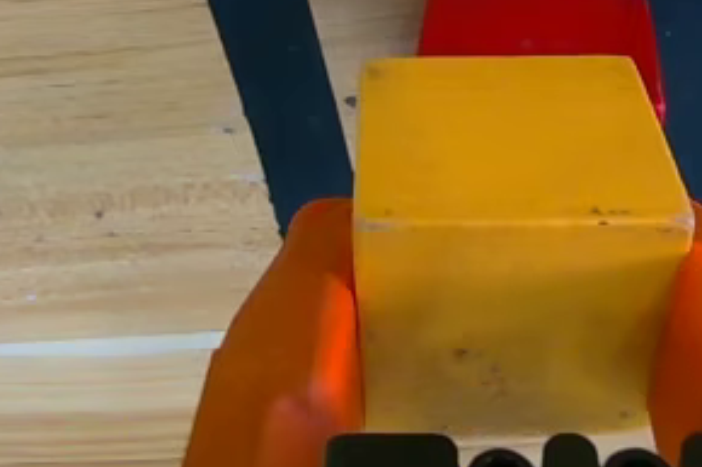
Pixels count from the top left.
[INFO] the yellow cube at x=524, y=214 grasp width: 4 cm
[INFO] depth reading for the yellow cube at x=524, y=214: 12 cm
